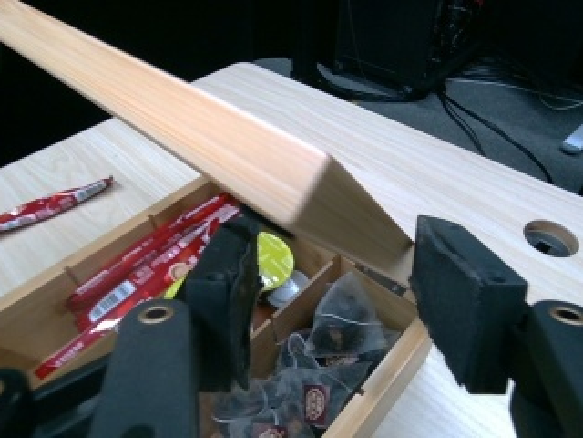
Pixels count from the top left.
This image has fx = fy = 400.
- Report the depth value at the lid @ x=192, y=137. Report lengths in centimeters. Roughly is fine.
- Somewhere near 9 centimeters.
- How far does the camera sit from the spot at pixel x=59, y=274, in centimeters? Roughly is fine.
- I'd say 28 centimeters.
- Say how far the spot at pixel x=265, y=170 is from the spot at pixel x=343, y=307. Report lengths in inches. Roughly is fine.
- Estimated: 7 inches.
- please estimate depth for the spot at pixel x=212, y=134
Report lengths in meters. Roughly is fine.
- The spot at pixel x=212, y=134 sits about 0.09 meters away.
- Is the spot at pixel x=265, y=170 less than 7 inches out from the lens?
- yep
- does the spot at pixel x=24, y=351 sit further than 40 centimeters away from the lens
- nope
